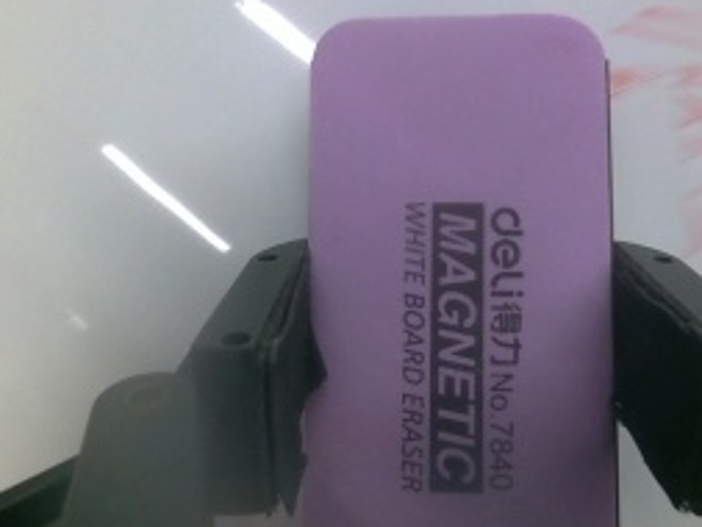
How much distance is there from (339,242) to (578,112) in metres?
0.039

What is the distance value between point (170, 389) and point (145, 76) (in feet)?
0.288

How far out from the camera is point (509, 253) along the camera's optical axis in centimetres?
8.4

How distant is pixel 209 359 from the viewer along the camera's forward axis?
7.0cm

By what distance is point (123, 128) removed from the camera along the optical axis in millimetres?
132

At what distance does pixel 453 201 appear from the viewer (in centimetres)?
8.5

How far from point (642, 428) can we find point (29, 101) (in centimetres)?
13.5

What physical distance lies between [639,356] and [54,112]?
125 mm

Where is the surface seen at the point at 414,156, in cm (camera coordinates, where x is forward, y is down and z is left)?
(8.6, -1.5, -0.9)

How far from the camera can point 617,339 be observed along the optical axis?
0.083 metres

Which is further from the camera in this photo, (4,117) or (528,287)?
(4,117)

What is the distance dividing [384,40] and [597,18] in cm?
6.3

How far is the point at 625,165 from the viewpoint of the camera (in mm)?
120

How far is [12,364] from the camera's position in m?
0.131

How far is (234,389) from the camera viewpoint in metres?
0.070

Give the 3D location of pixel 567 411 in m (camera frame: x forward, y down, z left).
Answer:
(0.083, 0.021, -0.030)

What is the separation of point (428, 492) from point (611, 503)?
26 millimetres

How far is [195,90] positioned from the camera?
0.131 metres

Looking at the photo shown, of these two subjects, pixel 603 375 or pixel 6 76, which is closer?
pixel 603 375

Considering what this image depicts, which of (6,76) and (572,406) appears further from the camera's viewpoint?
(6,76)

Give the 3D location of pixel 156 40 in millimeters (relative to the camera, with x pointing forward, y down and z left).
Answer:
(133, -48, 42)
